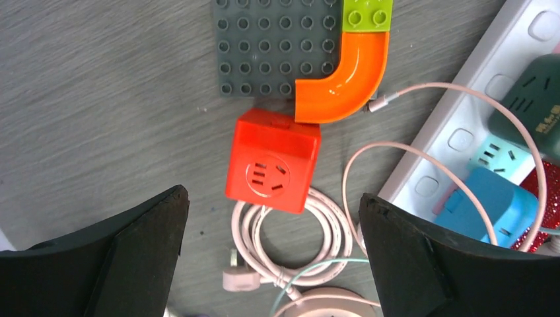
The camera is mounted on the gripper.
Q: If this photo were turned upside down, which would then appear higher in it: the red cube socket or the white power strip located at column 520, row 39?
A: The red cube socket.
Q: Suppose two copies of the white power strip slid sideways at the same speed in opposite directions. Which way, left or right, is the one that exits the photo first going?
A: Right.
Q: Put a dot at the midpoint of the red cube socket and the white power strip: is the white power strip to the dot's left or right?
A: Right.
